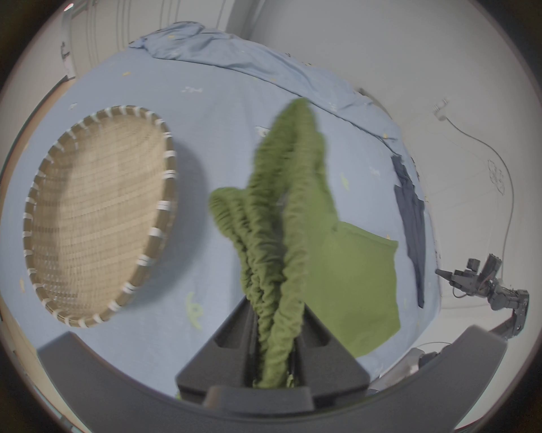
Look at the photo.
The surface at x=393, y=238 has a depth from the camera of 378 millimetres.
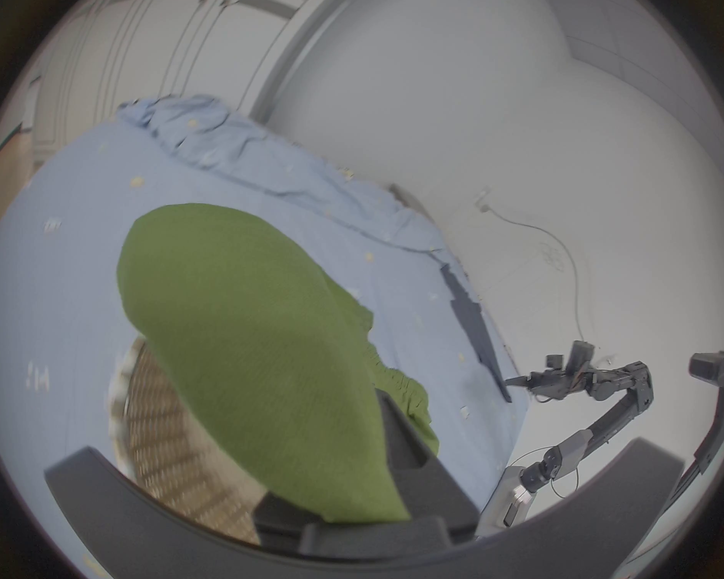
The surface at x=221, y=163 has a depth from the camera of 379 millimetres.
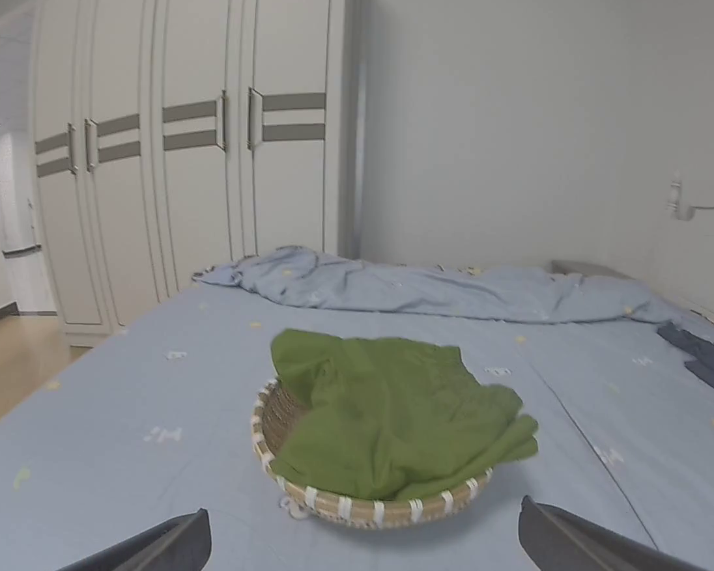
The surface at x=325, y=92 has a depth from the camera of 1242 millimetres.
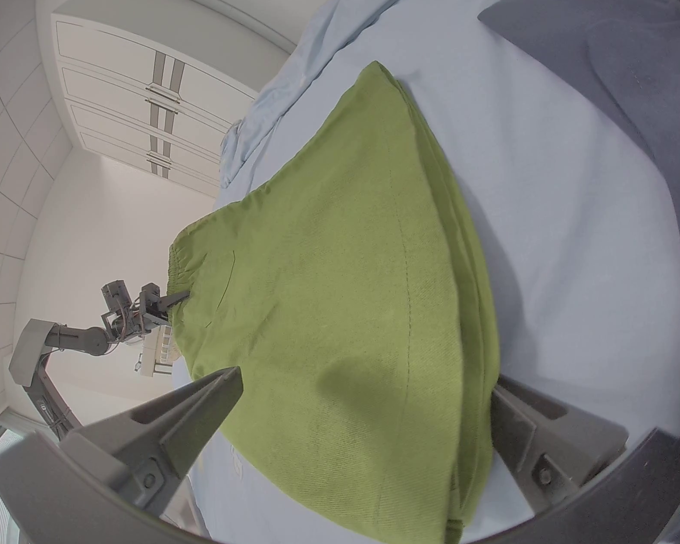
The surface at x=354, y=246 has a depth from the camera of 114 millimetres.
